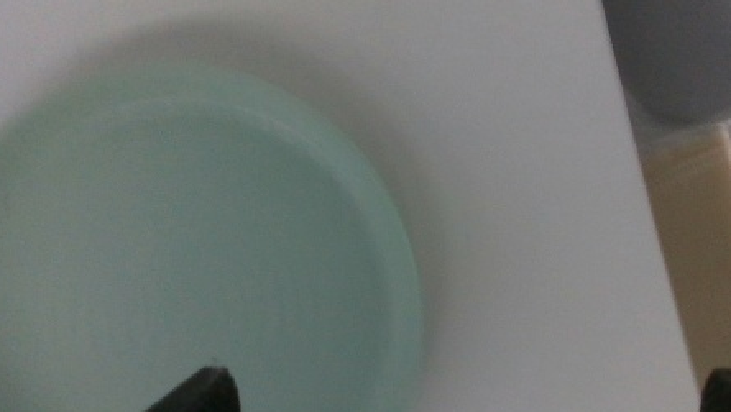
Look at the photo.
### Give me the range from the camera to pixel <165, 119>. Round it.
12 inches

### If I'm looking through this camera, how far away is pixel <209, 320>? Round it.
12 inches

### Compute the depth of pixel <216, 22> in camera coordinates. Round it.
12 inches

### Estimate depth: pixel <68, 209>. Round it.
12 inches

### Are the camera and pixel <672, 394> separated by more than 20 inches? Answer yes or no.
No

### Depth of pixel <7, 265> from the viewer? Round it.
12 inches

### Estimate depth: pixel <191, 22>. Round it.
12 inches

